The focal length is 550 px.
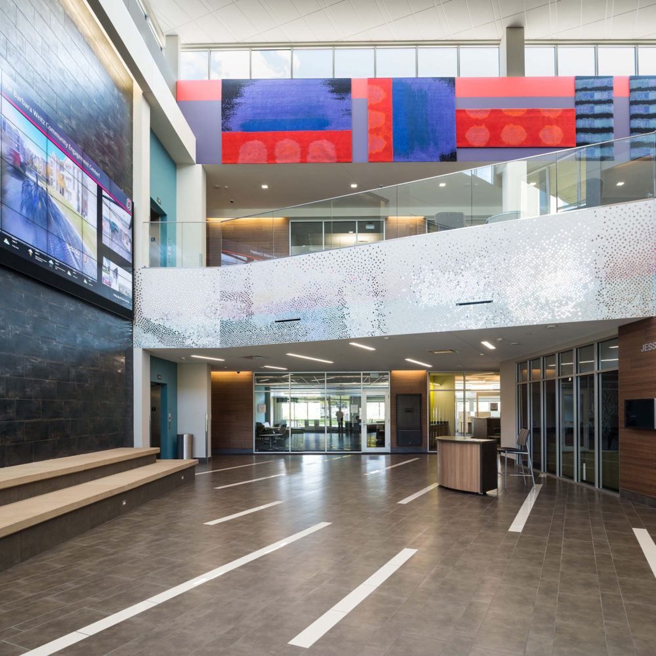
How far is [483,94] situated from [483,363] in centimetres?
766

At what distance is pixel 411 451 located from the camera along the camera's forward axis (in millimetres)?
19047

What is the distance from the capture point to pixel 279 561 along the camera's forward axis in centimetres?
555

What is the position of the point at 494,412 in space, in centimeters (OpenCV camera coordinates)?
(620, 313, 2056)

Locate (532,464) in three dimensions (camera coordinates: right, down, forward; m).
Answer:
(4.99, 3.34, 13.52)

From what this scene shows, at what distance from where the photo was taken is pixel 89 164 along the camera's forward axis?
31.8 feet

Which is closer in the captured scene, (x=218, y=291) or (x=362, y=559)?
(x=362, y=559)

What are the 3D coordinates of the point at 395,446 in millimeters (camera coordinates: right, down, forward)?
(2310, 4067, 19031)

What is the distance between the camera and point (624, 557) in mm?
5715

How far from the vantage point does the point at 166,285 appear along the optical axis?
1222 centimetres

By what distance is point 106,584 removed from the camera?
15.8ft

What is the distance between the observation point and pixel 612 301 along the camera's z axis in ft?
27.9

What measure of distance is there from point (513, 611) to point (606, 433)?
22.1ft

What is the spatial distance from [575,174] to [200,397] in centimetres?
1089

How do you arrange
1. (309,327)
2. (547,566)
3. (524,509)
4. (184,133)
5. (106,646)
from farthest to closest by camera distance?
(184,133) > (309,327) > (524,509) > (547,566) > (106,646)

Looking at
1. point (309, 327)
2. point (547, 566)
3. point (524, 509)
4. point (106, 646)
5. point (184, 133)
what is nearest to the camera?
point (106, 646)

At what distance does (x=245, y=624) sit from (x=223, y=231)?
9764 millimetres

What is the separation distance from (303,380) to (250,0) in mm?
11460

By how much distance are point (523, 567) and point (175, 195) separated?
12.9 metres

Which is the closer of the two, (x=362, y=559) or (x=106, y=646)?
(x=106, y=646)

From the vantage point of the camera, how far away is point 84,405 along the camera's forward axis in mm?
9469

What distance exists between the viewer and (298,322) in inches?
452

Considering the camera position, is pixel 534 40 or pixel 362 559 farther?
pixel 534 40
